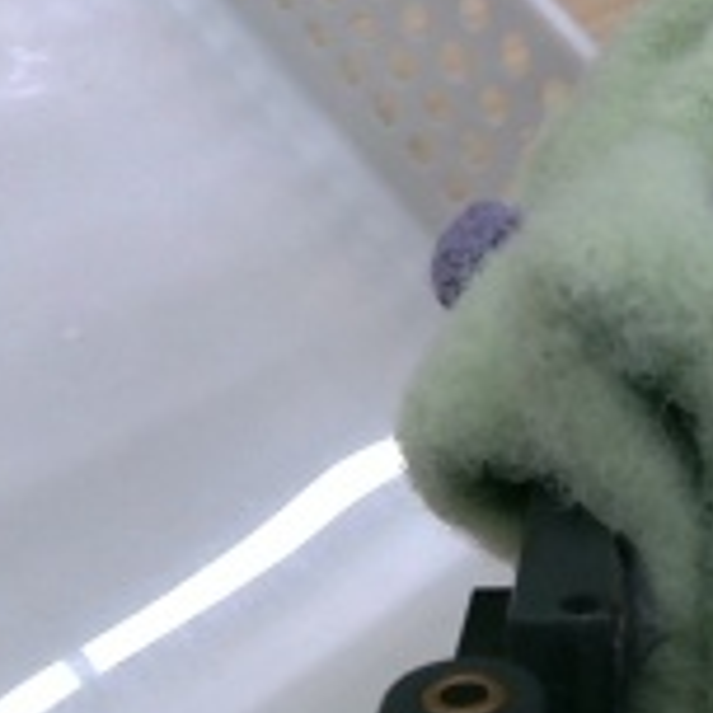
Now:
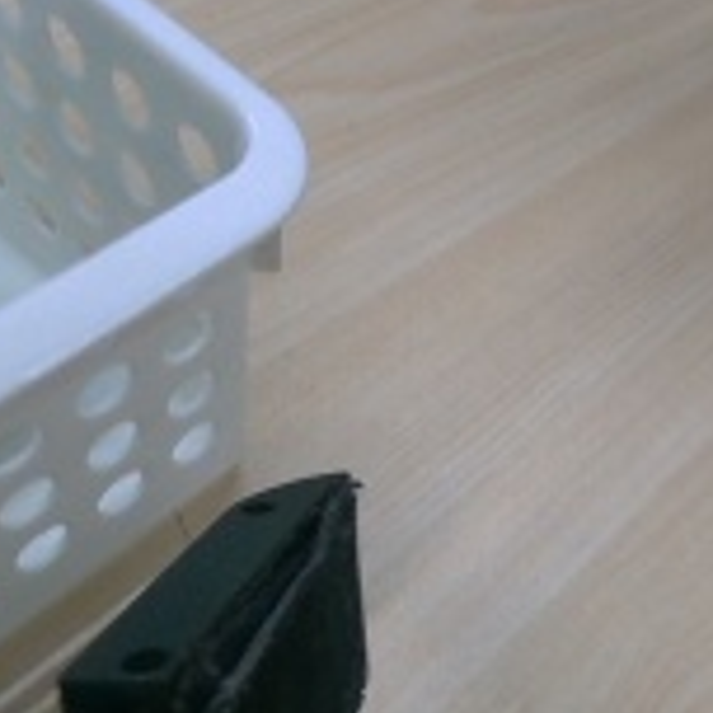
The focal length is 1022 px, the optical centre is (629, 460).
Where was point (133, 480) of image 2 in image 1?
hidden
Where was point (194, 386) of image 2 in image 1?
out of view
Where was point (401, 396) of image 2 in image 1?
out of view
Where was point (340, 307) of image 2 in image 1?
out of view
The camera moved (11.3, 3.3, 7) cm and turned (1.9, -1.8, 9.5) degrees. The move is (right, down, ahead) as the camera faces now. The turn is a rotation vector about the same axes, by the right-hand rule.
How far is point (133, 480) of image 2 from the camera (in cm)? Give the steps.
Match in image 1: hidden, so can't triangulate
Depth by eye ≈ 17.1 cm
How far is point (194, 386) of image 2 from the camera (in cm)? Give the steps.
Match in image 1: out of view, so can't triangulate
Depth by eye ≈ 17.0 cm
